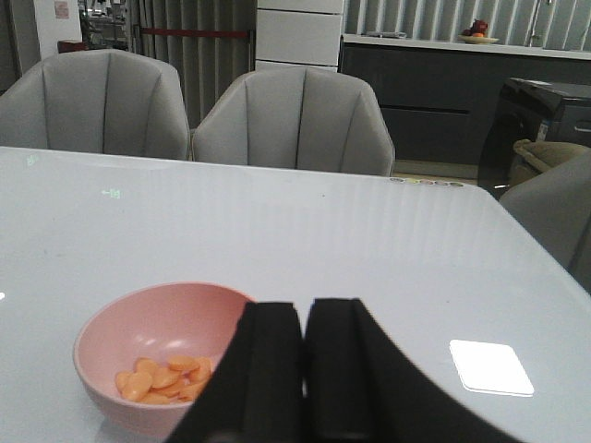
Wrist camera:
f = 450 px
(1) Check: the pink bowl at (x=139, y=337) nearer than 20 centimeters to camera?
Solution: no
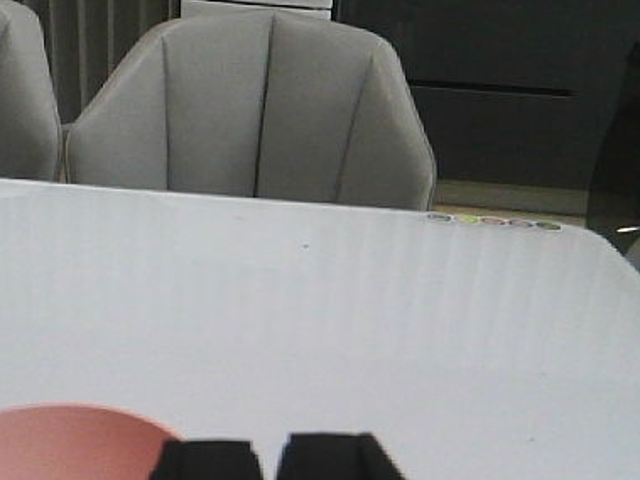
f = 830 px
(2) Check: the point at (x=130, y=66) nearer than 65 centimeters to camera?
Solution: no
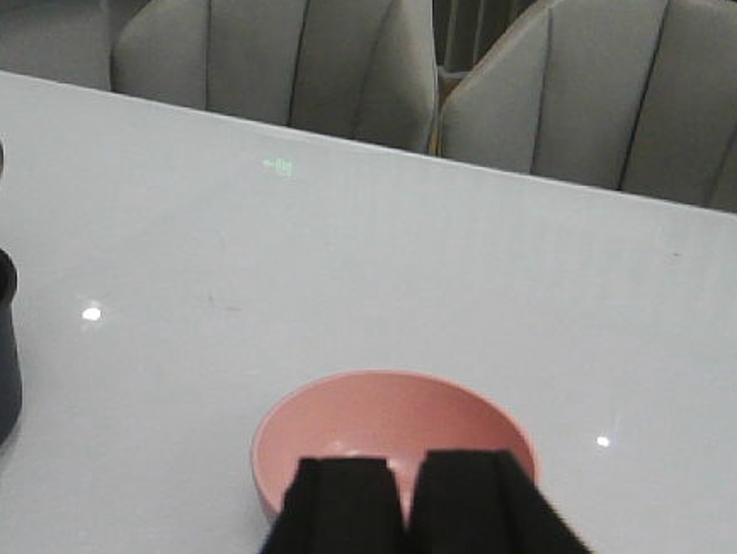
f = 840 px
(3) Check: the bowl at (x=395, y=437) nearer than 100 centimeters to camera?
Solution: yes
